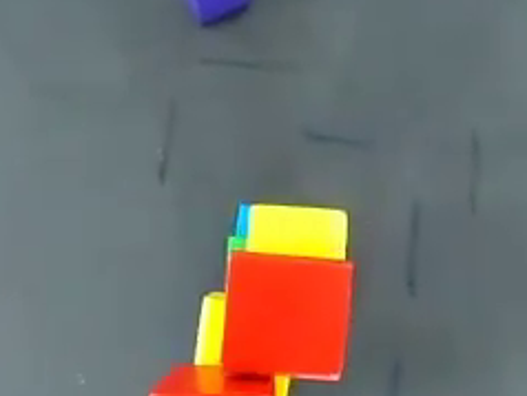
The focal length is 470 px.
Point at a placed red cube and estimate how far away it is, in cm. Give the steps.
Pixel: (286, 301)
Endpoints: (226, 311), (347, 321)
Span in the image = √((347 − 226)² + (321 − 311)²) = 121 px
Actual span ≈ 3.0 cm
Depth = focal length × actual span ÷ span in the image = 470 × 3.0 ÷ 121 = 11.7 cm
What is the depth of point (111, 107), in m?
0.238
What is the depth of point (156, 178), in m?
0.235
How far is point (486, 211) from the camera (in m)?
0.221
